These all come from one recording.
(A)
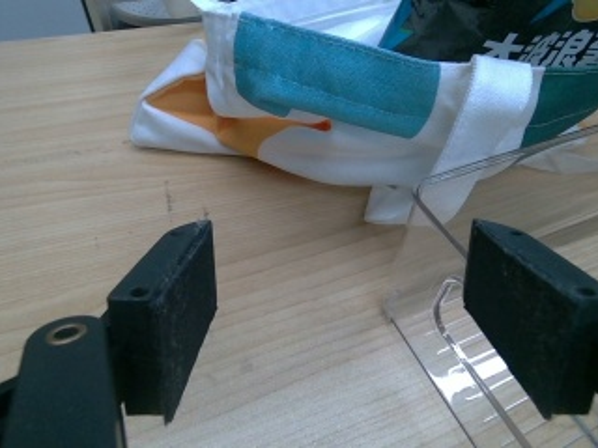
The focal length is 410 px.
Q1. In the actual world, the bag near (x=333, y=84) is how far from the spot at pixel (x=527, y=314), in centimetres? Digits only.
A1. 12.6

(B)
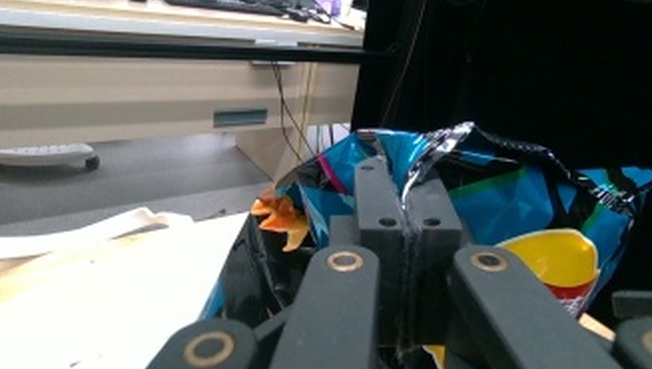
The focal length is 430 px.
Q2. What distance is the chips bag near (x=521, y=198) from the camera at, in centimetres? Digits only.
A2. 12.2

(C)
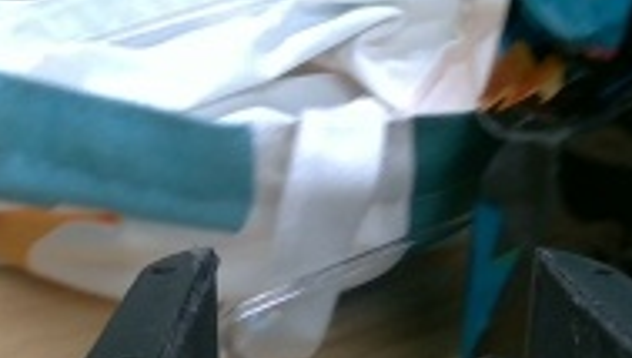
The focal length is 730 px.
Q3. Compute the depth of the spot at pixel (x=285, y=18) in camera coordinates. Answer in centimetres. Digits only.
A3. 40.0

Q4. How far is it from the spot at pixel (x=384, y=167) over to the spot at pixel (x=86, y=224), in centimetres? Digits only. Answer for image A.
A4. 17.7

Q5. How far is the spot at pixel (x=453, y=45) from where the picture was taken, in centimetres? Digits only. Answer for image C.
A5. 41.8

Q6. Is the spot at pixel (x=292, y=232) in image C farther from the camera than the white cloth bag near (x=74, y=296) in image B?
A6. no

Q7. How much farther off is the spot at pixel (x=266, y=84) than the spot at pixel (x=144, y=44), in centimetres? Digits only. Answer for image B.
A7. 39.2

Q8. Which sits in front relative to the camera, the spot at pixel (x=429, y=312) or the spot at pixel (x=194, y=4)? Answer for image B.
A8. spot at pixel (x=429, y=312)

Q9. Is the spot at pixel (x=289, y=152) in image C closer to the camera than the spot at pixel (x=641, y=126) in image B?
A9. yes

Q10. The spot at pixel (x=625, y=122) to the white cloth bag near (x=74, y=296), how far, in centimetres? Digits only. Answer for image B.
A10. 128.2

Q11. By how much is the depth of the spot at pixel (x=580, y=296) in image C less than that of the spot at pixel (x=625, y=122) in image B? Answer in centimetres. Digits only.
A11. 102.4

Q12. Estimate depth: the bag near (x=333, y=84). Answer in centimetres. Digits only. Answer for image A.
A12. 17.4

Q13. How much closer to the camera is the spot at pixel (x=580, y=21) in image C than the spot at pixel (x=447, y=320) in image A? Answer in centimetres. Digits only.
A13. 3.5

